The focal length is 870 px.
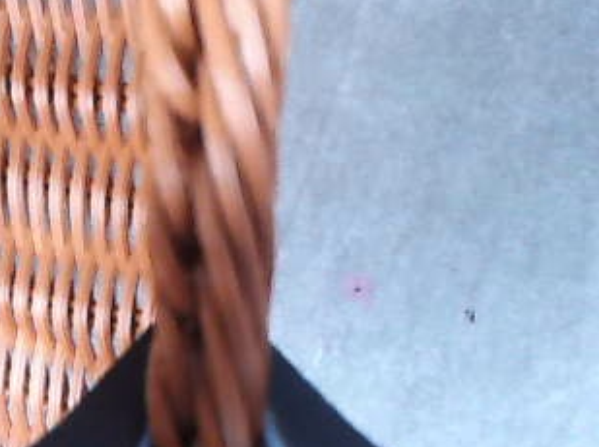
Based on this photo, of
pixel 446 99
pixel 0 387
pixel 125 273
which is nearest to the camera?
pixel 125 273

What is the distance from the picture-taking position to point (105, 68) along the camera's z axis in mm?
177

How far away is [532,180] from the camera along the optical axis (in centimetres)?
29.1

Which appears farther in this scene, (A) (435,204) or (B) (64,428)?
(A) (435,204)

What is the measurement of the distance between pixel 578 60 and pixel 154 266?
22.4 centimetres

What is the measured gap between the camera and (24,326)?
7.76 inches

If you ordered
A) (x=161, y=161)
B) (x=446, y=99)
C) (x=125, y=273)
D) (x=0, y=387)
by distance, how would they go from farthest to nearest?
(x=446, y=99), (x=0, y=387), (x=125, y=273), (x=161, y=161)

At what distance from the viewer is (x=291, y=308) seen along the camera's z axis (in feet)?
1.00

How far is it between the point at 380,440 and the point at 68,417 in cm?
22.4

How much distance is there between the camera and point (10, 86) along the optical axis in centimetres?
19.0

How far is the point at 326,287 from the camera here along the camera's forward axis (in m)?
0.30

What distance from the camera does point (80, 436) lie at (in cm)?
9.2

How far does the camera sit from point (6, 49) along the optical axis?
188mm

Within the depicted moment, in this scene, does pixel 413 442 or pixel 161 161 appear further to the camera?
pixel 413 442

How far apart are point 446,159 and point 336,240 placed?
0.05m

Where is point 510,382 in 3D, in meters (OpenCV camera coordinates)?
(0.069, 0.052, 0.299)

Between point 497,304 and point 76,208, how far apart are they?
161 millimetres

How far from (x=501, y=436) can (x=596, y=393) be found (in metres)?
0.03

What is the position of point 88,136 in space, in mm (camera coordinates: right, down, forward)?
(-45, -18, 182)

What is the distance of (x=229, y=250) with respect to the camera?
3.62 inches

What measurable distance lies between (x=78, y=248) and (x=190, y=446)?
9.7cm

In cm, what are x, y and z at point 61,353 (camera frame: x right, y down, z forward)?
(-5.3, 2.9, 19.3)

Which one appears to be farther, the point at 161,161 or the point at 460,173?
the point at 460,173
